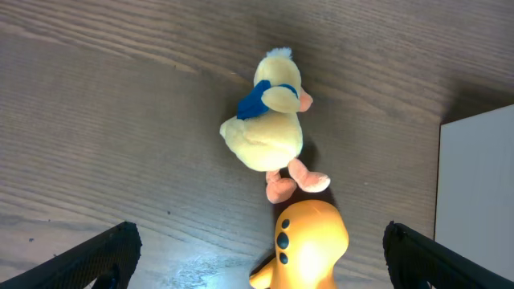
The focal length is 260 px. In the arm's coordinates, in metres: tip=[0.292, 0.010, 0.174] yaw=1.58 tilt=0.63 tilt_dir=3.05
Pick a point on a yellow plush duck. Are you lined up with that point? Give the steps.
Yellow plush duck: pixel (261, 133)
Going straight down, the gripper lands at: (244, 207)
Gap right in the picture ≈ 0.012 m
Gap up in the picture ≈ 0.066 m
Picture right, in the arm's axes = (cos(yaw), sin(yaw)) = (cos(1.58), sin(1.58)) = (-0.009, 1.000)
Picture up, in the arm's axes = (-sin(yaw), cos(yaw)) = (-1.000, -0.009)
Move = gap right × picture right + gap up × picture up = 0.012 × (-0.009, 1.000) + 0.066 × (-1.000, -0.009) = (-0.066, 0.011) m
Target = tip + move = (0.292, 0.010) + (-0.066, 0.011) = (0.226, 0.021) m
Length of the move = √((-0.066)² + 0.011²) = 0.067 m
Lined up (within 0.02 m)? 0.067 ≥ 0.02, so no
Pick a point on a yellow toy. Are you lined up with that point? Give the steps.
Yellow toy: pixel (311, 234)
Going straight down, the gripper lands at: (244, 207)
Gap right in the picture ≈ 0.055 m
Gap up in the picture ≈ -0.019 m
Picture right, in the arm's axes = (cos(yaw), sin(yaw)) = (cos(1.58), sin(1.58)) = (-0.009, 1.000)
Picture up, in the arm's axes = (-sin(yaw), cos(yaw)) = (-1.000, -0.009)
Move = gap right × picture right + gap up × picture up = 0.055 × (-0.009, 1.000) + (-0.019) × (-1.000, -0.009) = (0.019, 0.055) m
Target = tip + move = (0.292, 0.010) + (0.019, 0.055) = (0.311, 0.065) m
Length of the move = √(0.019² + 0.055²) = 0.058 m
Lined up (within 0.02 m)? 0.058 ≥ 0.02, so no
